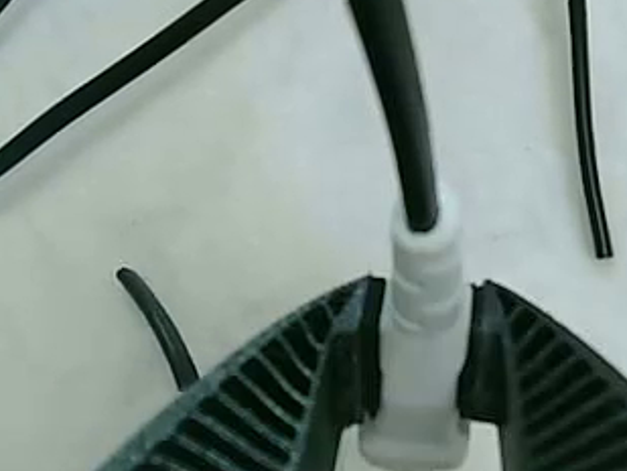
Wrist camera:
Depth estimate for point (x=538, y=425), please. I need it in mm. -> 104 mm
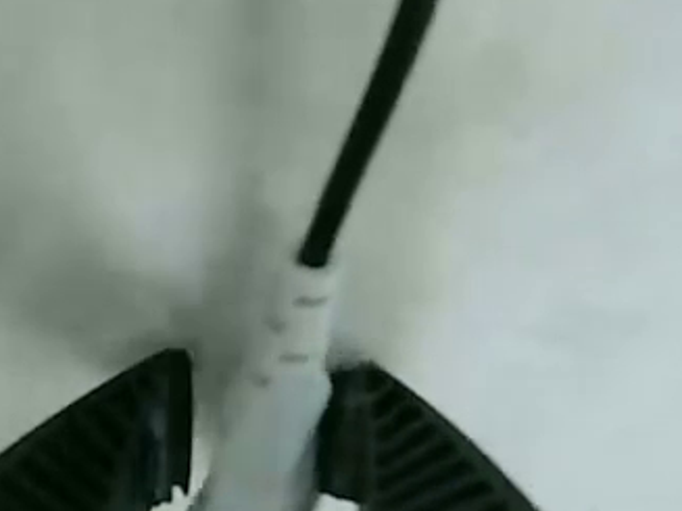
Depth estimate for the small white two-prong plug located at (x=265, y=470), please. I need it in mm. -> 119 mm
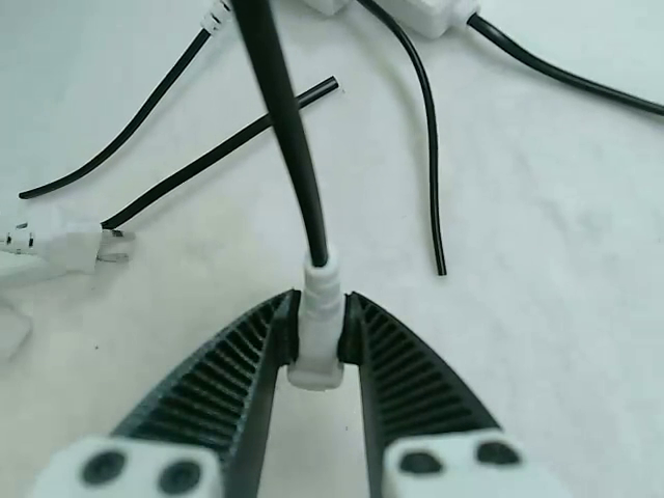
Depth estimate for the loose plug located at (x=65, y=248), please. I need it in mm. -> 204 mm
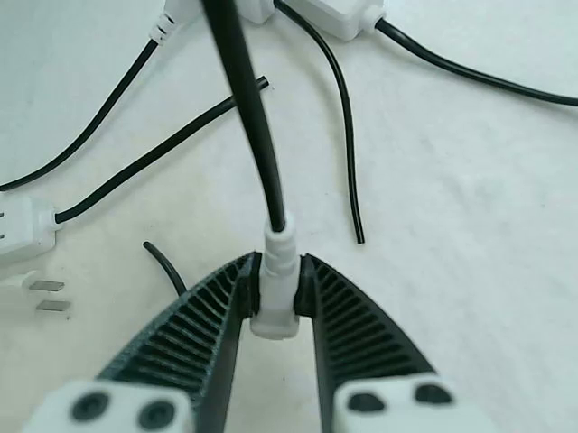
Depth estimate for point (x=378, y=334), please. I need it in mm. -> 97 mm
